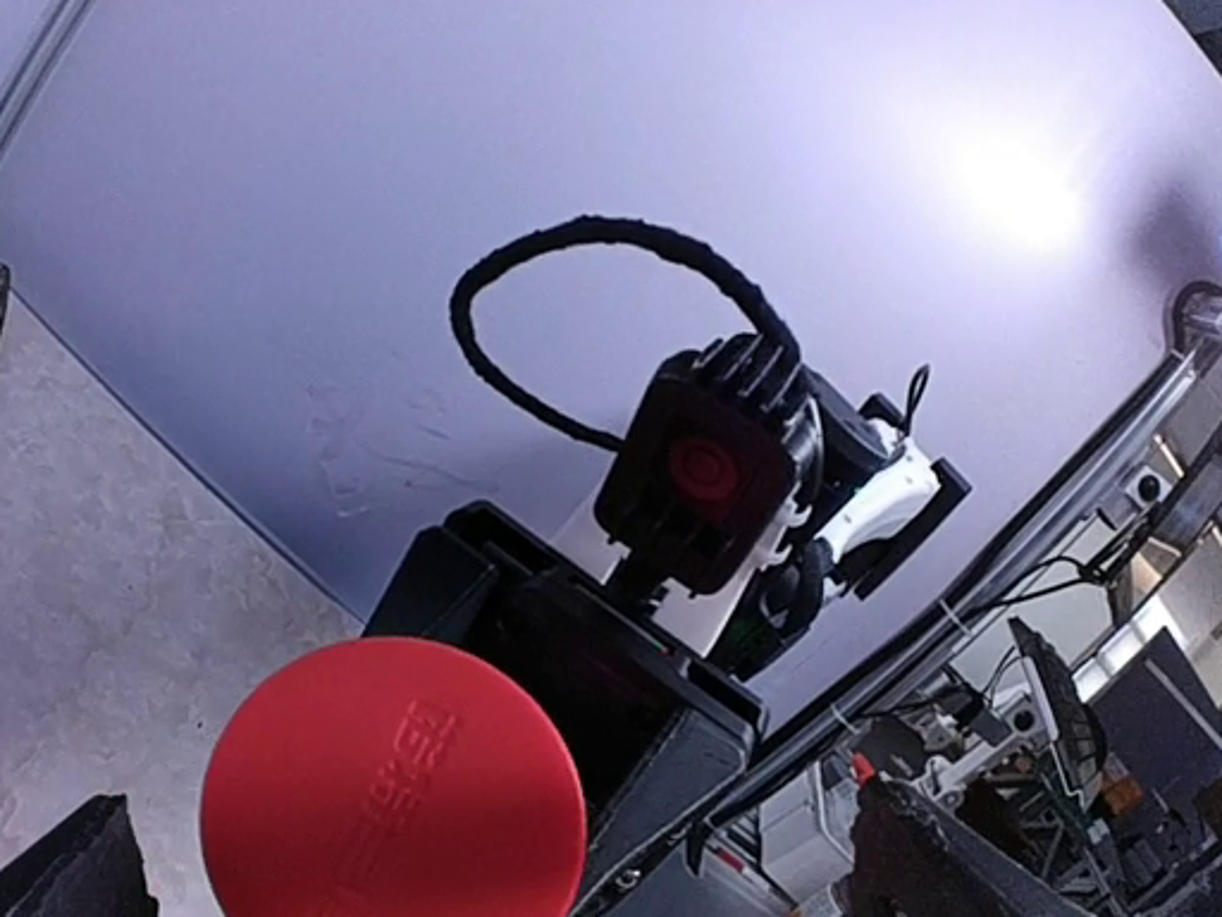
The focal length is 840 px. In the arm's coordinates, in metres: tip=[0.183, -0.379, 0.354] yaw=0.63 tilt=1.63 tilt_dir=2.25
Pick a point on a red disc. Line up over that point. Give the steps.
Red disc: pixel (397, 803)
Where the gripper would land: (498, 845)
Error right in the picture ≈ -0.012 m
Error up in the picture ≈ 0.004 m
Picture right, in the arm's axes = (cos(yaw), sin(yaw)) = (cos(0.63), sin(0.63)) = (0.808, 0.589)
Picture up, in the arm's axes = (-sin(yaw), cos(yaw)) = (-0.589, 0.808)
Move = error right × picture right + error up × picture up = -0.012 × (0.808, 0.589) + 0.004 × (-0.589, 0.808) = (-0.012, -0.004) m
New position = tip + move = (0.183, -0.379) + (-0.012, -0.004) = (0.171, -0.383) m
Distance to move = √((-0.012)² + (-0.004)²) = 0.013 m
Lined up already (within 0.02 m)? 0.013 < 0.02, so yes
